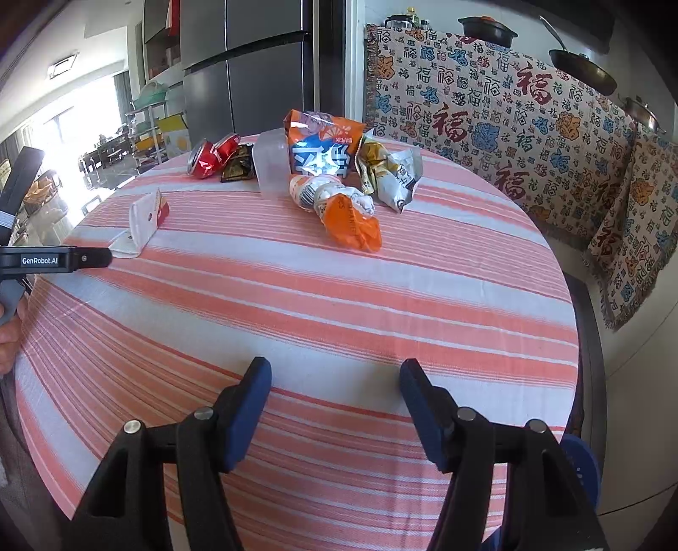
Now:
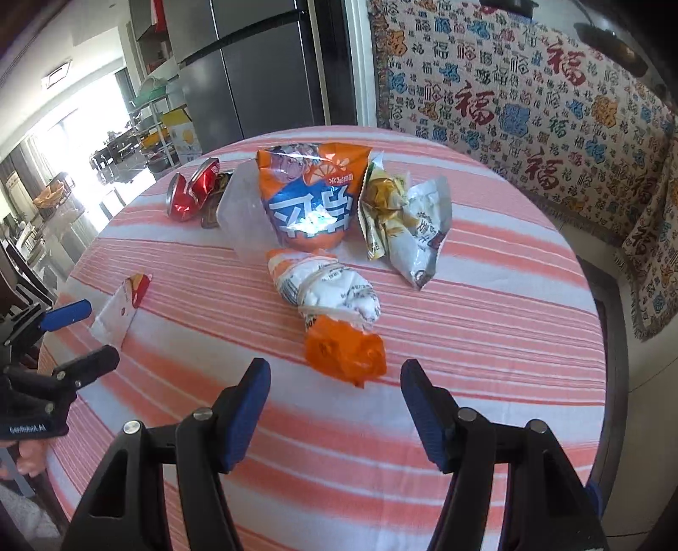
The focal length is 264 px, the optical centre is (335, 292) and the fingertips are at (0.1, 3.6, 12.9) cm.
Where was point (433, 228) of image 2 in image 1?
[409, 175]
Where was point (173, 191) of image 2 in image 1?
[200, 152]
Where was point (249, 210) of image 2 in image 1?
[276, 151]
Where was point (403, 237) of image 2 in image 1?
[388, 177]
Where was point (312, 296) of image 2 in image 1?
[326, 193]
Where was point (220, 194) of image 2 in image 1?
[239, 157]
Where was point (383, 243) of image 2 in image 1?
[372, 184]
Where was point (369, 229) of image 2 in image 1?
[363, 172]
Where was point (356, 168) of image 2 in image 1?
[355, 135]
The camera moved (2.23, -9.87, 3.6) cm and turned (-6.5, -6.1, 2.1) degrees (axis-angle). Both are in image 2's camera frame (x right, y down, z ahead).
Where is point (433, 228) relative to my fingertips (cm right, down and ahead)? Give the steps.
Match in image 1: (409, 175)
Lens distortion: too large to triangulate
Depth ≈ 17.0 cm
Right of the camera ≈ 6.8 cm
Down from the camera ≈ -4.4 cm
From the fingertips = (right, down, depth) - fingertips = (6.8, -4.4, 17.0) - (0.1, 3.6, 12.9) = (6.7, -8.0, 4.1) cm
Would closing now pinch that exact spot? no
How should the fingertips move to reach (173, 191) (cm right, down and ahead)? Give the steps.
Match in image 1: (200, 152)
Lens distortion: too large to triangulate
Depth ≈ 22.8 cm
Right of the camera ≈ -17.4 cm
Down from the camera ≈ -10.8 cm
From the fingertips = (right, down, depth) - fingertips = (-17.4, -10.8, 22.8) - (0.1, 3.6, 12.9) = (-17.5, -14.4, 9.9) cm
Would closing now pinch that exact spot? no
